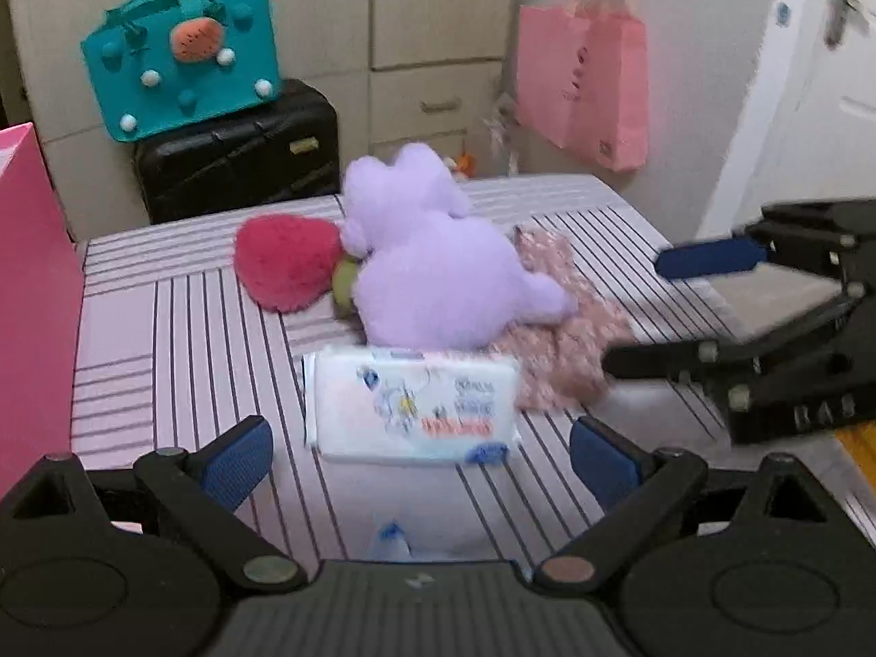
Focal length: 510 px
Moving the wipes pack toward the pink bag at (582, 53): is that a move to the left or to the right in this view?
Right
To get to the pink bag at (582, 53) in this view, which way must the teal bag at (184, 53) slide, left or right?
Right
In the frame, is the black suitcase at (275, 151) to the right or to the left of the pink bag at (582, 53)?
Left
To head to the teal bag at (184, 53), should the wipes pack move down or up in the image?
Up
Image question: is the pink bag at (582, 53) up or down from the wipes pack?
Up
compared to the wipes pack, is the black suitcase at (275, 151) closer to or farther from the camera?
Farther
